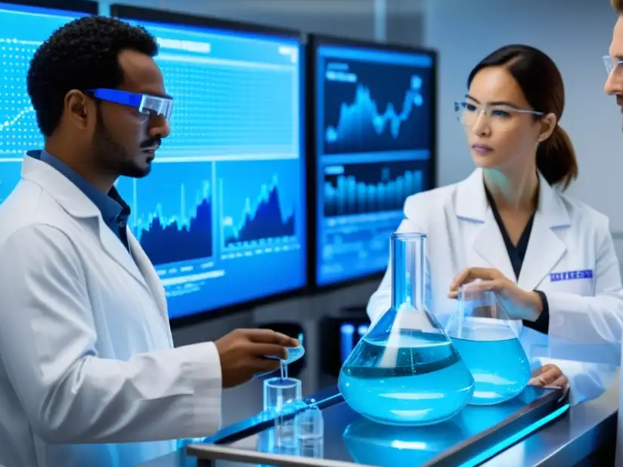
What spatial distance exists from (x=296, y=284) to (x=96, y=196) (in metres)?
1.40

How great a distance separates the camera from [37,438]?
145 cm

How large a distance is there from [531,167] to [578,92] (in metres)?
1.56

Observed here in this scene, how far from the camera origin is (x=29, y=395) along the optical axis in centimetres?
132

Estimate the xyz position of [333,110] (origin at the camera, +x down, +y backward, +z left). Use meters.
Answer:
(-0.39, -3.07, -0.07)

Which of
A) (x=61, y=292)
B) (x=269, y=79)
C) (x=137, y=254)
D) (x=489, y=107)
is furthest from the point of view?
(x=269, y=79)

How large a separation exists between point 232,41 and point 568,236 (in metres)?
1.00

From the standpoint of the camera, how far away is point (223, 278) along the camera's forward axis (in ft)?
8.36

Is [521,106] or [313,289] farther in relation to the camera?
[313,289]

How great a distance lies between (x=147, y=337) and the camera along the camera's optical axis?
153 cm

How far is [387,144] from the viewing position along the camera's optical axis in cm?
336

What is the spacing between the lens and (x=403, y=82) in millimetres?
3428

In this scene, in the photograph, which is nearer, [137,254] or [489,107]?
[137,254]

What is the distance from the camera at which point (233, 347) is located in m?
1.38

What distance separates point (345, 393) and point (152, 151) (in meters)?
0.52

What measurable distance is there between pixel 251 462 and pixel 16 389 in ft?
1.23

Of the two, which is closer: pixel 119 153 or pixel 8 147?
pixel 119 153

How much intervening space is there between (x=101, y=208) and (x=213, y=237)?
3.07ft

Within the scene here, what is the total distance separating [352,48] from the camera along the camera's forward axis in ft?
10.3

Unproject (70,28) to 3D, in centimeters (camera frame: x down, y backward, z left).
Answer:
(-33, -154, 38)

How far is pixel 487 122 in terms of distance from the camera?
7.32 ft

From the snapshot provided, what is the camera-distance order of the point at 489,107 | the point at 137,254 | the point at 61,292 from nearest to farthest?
the point at 61,292 → the point at 137,254 → the point at 489,107

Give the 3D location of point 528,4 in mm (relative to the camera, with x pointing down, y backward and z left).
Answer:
(-915, -3856, -870)
